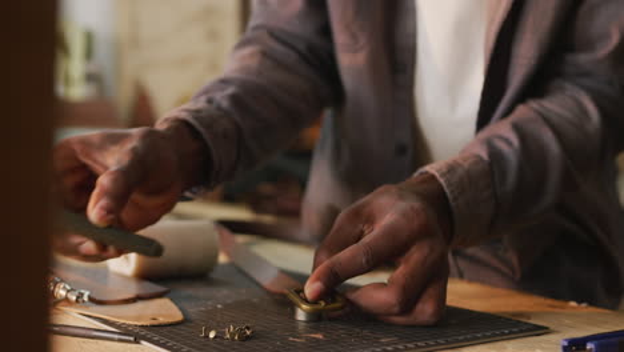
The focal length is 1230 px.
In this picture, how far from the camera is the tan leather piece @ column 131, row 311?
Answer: 40.7 inches
